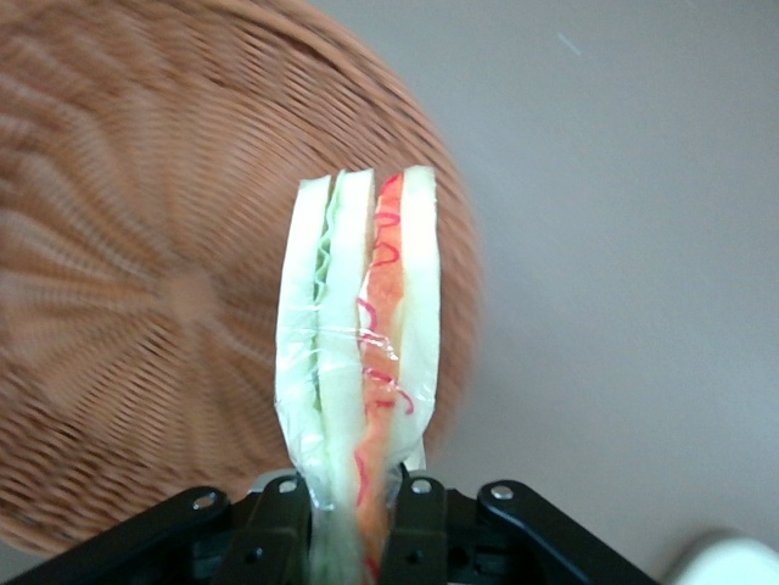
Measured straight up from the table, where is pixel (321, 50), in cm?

5.2

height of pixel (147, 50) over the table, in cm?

2.3

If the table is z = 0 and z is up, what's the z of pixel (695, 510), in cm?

0.0

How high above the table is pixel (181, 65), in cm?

1.7

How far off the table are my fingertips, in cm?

12.2

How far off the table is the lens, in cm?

27.5

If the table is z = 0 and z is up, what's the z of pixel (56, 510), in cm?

4.4

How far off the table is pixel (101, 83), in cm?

1.6

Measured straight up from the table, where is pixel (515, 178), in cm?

0.0

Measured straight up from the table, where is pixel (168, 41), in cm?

2.7

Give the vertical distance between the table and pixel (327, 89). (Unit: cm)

3.5

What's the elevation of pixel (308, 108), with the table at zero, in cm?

1.8

